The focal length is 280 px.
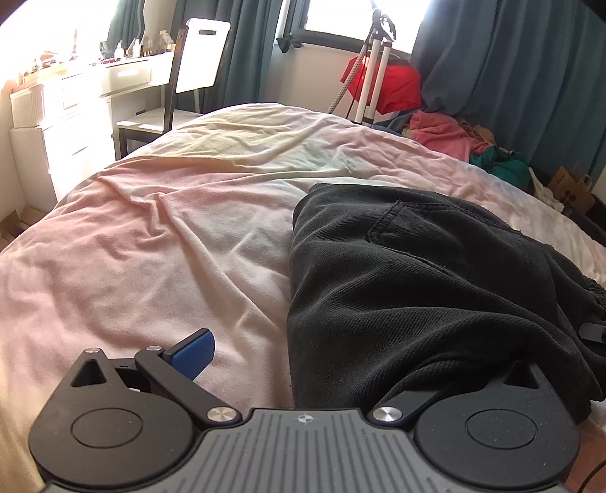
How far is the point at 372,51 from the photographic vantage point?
36.53 inches

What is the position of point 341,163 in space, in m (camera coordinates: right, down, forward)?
(0.057, -0.165, 0.429)

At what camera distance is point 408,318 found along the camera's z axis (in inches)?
4.12

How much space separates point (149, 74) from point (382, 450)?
1.561 metres

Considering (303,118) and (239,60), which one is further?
(239,60)

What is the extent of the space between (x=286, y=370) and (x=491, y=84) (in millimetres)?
1731

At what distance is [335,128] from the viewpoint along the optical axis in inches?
20.22

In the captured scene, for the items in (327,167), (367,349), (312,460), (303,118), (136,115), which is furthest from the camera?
(136,115)

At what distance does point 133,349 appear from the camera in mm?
152

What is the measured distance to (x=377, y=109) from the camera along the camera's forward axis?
1.177 m

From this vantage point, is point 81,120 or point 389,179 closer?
point 389,179

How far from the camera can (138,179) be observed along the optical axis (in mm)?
289

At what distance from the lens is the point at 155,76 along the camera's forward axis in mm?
1030

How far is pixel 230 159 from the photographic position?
1.143ft

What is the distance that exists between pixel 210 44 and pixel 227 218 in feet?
4.257

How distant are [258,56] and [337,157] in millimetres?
1563

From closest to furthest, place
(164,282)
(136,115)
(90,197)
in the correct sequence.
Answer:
1. (164,282)
2. (90,197)
3. (136,115)

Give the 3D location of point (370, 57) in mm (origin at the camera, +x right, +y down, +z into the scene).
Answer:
(283, -905, 964)

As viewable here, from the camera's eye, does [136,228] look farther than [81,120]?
No

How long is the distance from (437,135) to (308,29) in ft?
3.604

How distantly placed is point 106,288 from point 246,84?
183.2 cm

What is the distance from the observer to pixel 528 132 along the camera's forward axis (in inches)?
44.41

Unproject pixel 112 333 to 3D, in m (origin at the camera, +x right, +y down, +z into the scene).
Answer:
(-0.129, 0.045, 0.154)
